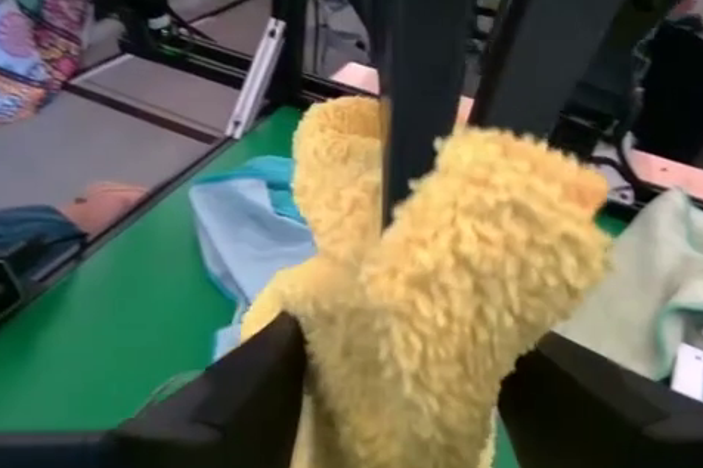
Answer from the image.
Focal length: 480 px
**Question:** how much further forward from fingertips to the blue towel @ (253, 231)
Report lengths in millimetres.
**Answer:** 320 millimetres

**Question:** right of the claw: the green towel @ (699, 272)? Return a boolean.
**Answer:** true

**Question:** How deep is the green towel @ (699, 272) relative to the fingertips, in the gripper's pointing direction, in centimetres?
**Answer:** 28.7 centimetres

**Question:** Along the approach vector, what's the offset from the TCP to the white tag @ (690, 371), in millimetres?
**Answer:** 224 millimetres

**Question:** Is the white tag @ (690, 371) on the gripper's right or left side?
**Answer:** right

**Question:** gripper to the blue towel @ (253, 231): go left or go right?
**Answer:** left

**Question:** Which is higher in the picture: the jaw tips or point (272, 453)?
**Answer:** the jaw tips

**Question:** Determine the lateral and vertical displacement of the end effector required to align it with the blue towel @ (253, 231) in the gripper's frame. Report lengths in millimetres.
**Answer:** left: 94 millimetres / down: 73 millimetres

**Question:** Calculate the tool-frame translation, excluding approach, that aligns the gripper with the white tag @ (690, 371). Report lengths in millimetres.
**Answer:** right: 262 millimetres / down: 159 millimetres

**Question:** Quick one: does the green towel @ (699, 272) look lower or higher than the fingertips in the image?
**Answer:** higher

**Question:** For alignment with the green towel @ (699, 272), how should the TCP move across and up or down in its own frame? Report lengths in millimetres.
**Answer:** right: 298 millimetres / down: 100 millimetres

